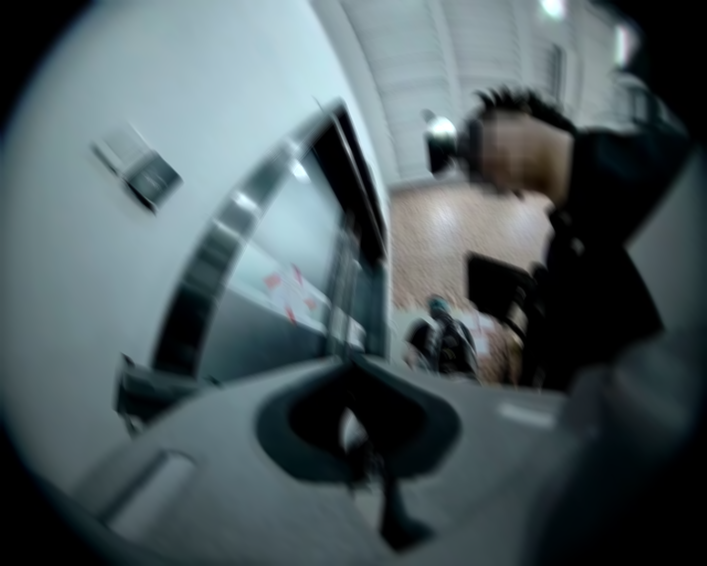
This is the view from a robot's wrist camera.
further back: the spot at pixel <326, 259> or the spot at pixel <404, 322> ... spot at pixel <404, 322>
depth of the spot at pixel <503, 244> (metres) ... 2.45
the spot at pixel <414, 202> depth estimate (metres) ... 3.70
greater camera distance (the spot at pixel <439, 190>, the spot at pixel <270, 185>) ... spot at pixel <439, 190>
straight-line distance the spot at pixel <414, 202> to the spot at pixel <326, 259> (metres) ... 3.45
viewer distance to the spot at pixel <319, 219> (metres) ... 1.16
